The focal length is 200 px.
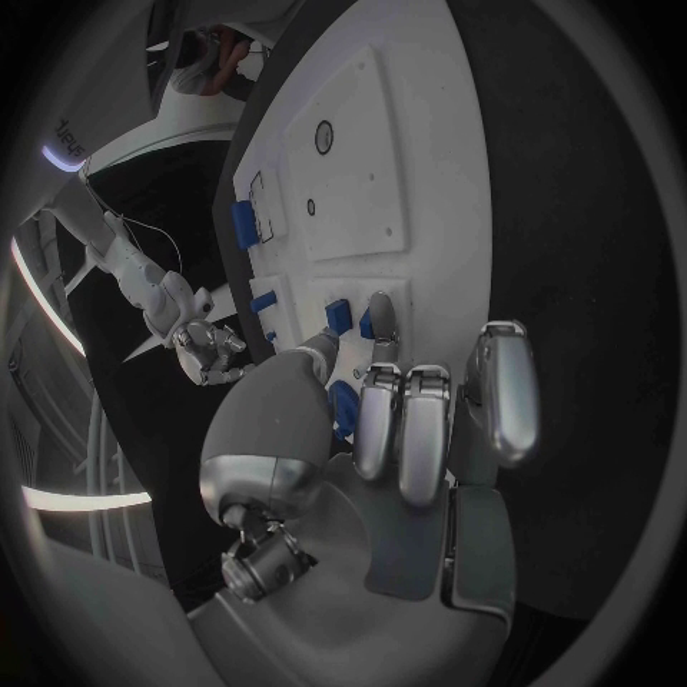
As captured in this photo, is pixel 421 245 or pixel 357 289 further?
pixel 357 289

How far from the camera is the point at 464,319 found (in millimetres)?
101

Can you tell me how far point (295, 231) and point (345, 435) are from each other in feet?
0.679

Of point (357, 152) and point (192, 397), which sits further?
point (192, 397)

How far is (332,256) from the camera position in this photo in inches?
6.03

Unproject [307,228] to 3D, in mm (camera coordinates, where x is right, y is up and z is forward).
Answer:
(-36, 85, 164)

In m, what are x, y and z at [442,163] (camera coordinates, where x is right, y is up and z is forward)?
(0.050, 0.075, 0.077)

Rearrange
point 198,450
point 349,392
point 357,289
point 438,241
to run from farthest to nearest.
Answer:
point 198,450, point 349,392, point 357,289, point 438,241

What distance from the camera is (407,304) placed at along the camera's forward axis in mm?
120

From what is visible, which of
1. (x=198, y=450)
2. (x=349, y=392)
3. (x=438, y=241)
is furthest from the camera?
(x=198, y=450)

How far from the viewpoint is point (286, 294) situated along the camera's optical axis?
250 mm

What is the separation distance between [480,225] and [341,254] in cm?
9.8

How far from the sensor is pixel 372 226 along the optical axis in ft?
0.378

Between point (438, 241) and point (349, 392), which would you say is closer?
point (438, 241)

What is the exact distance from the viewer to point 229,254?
477mm

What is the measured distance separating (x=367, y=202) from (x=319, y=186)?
0.163ft

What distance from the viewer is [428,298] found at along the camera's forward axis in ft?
0.373

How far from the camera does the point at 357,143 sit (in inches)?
3.87

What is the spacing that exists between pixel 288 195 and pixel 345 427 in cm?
22.1

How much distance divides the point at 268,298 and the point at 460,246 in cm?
23.9

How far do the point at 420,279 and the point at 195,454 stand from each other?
1.585 m

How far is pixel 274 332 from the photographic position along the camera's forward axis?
1.047 ft

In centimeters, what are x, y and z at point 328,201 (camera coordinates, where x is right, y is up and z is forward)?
(-1.4, 8.7, 13.4)
